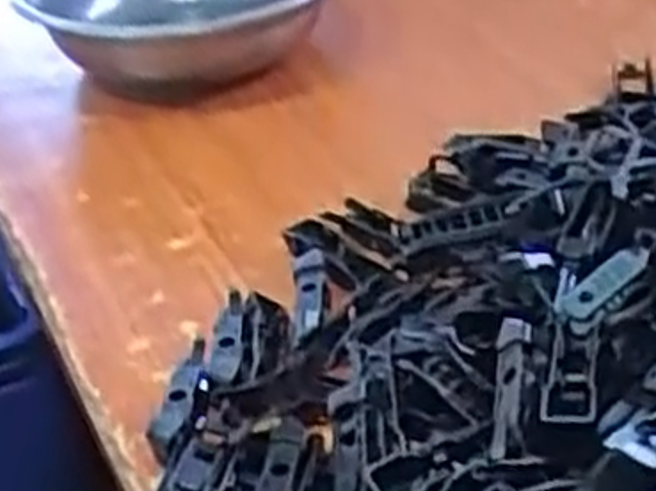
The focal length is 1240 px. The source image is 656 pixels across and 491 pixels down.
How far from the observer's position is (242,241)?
0.621 m

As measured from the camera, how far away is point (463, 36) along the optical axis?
2.683 ft

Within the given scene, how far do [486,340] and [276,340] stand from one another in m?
0.112

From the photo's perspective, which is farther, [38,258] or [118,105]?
[118,105]

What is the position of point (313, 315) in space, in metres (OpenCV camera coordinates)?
(-0.006, 0.030, 0.538)

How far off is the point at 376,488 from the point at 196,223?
24.1cm

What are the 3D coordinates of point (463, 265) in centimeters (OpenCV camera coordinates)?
(6.1, 0.9, 55.6)

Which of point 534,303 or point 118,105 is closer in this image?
point 534,303

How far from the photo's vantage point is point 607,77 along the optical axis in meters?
0.706

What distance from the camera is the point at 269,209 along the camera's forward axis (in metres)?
0.638

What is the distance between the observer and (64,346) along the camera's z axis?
0.570m

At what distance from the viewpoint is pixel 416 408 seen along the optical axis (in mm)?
480

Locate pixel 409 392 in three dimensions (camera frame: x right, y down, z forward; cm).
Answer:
(3.2, 5.7, 48.2)

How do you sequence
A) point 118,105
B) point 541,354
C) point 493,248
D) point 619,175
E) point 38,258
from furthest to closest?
point 118,105 > point 38,258 > point 493,248 > point 619,175 > point 541,354

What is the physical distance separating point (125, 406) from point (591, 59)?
35.7cm

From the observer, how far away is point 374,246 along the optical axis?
587 millimetres

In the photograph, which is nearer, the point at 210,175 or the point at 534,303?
the point at 534,303

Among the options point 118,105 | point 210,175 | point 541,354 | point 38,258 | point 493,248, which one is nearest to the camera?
point 541,354

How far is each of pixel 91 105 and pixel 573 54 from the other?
288 mm

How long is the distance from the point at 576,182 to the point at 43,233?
26.0 centimetres

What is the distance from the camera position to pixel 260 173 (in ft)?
2.210

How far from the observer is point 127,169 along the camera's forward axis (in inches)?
27.04

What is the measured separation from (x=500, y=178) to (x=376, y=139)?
10.4cm
